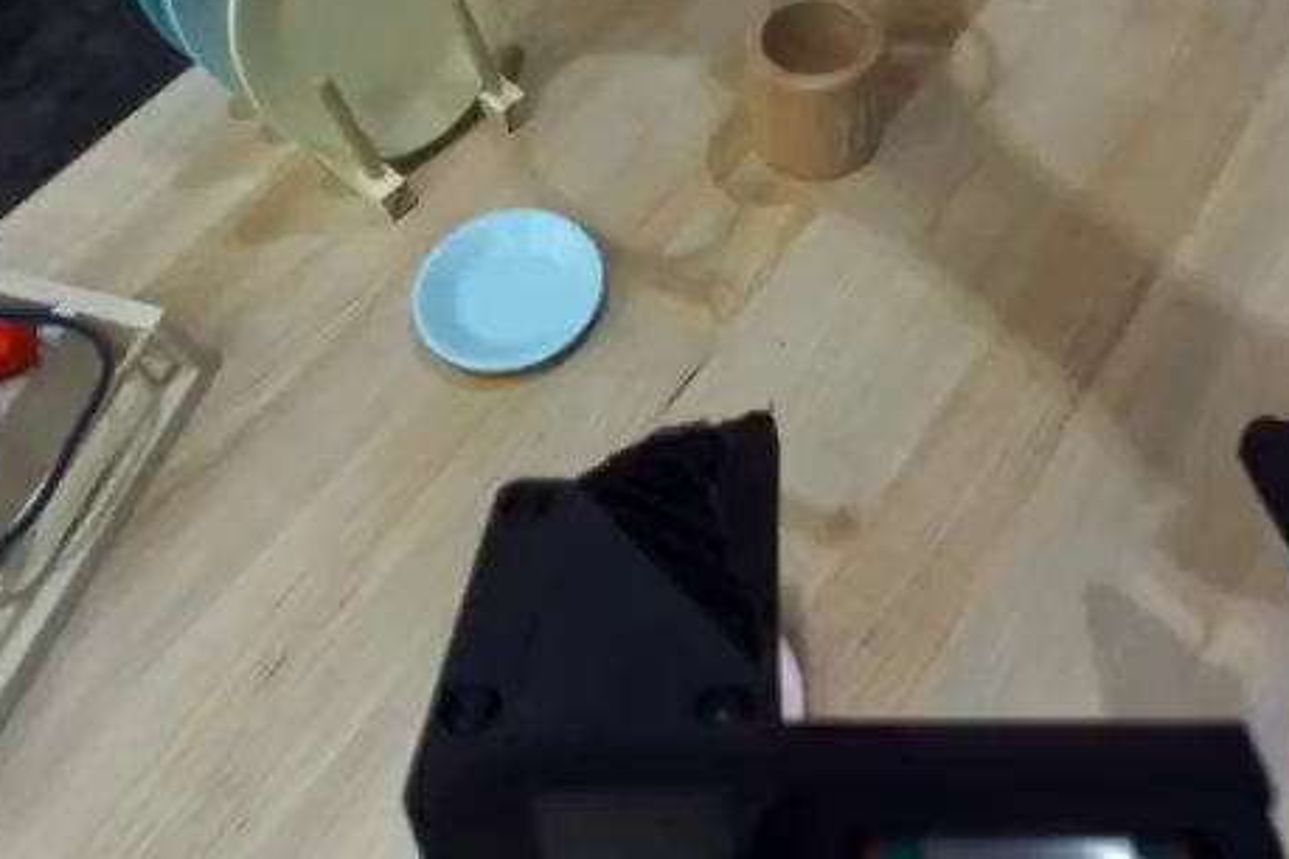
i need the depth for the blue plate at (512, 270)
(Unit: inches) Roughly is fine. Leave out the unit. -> 17
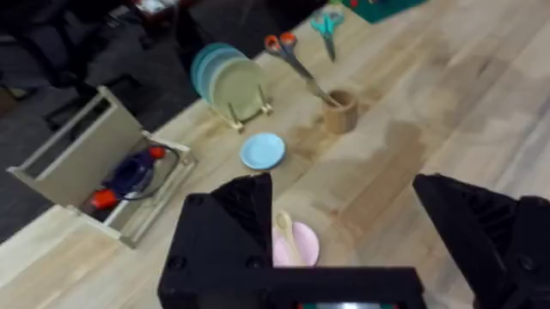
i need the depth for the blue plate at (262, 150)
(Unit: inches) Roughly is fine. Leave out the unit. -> 22
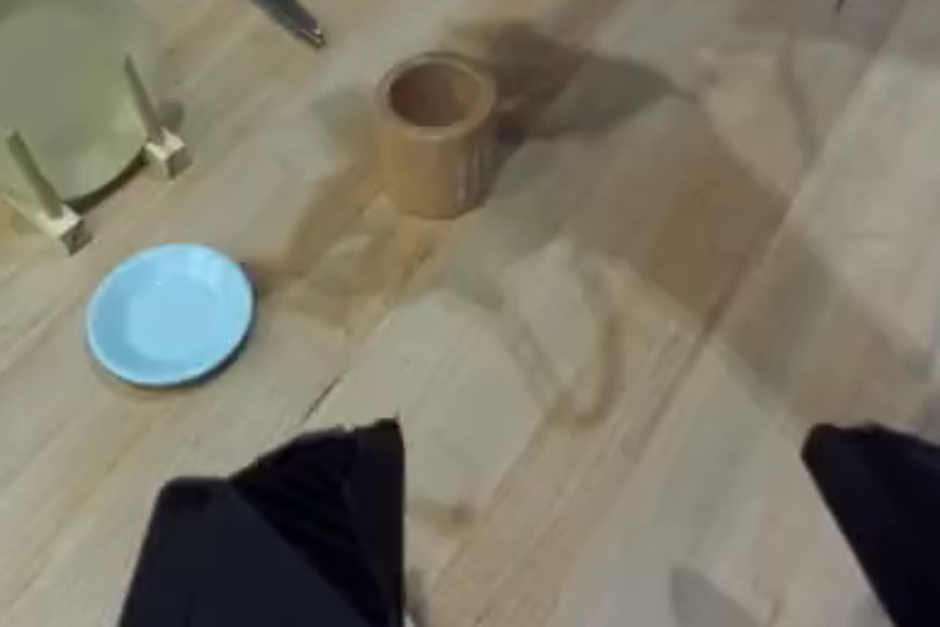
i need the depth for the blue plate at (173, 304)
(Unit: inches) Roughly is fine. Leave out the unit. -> 17
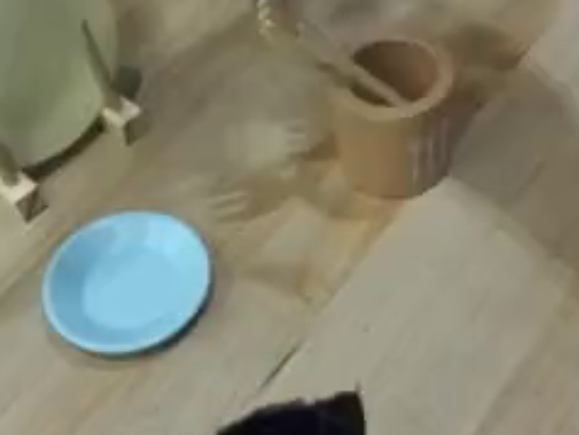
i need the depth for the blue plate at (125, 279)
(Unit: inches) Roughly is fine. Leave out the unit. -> 17
